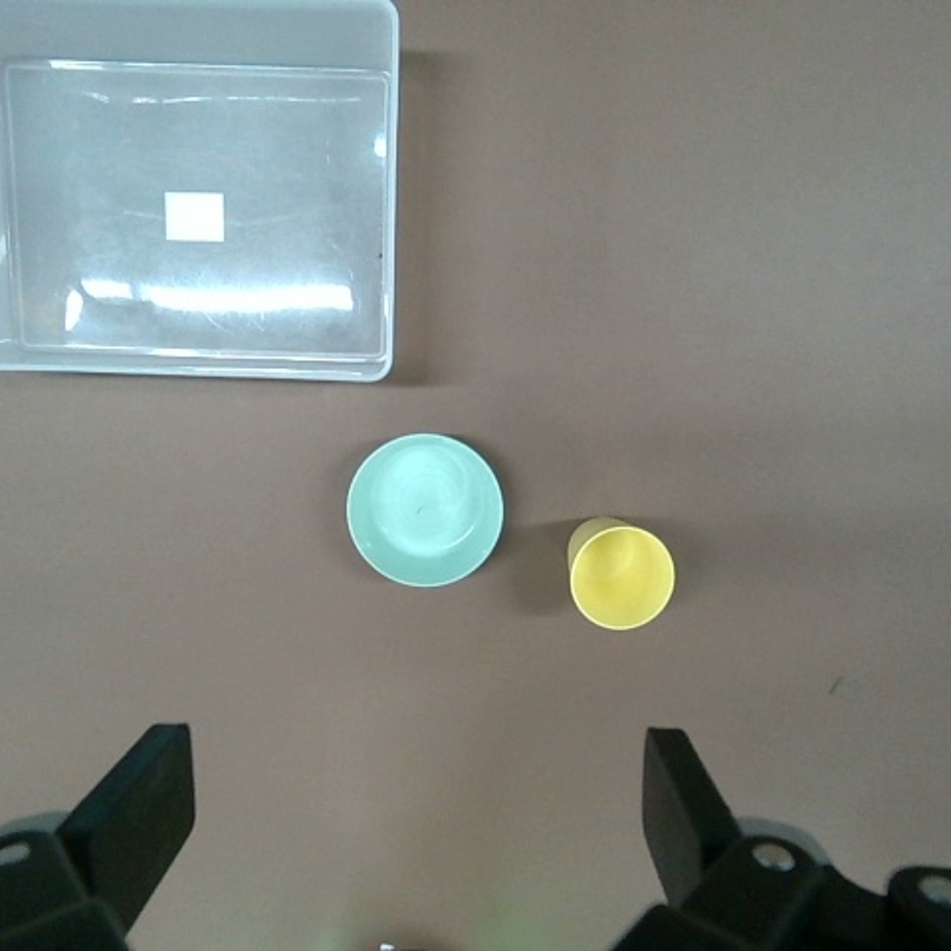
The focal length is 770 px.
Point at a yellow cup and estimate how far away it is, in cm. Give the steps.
Position in the image: (621, 569)
Edge pixels: (569, 574), (674, 574)
Size in the image = 674 - 569 = 105 px
Real size ≈ 8.4 cm
Distance = focal length * real size / size in the image = 770 * 8.4 / 105 = 61.6 cm
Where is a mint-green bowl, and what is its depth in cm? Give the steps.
Position in the image: (424, 510)
Edge pixels: (347, 511), (504, 511)
Size in the image = 504 - 347 = 157 px
Real size ≈ 12.5 cm
Distance = focal length * real size / size in the image = 770 * 12.5 / 157 = 61.3 cm
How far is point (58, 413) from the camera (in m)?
0.617
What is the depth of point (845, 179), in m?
0.590
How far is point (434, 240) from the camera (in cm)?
59.6
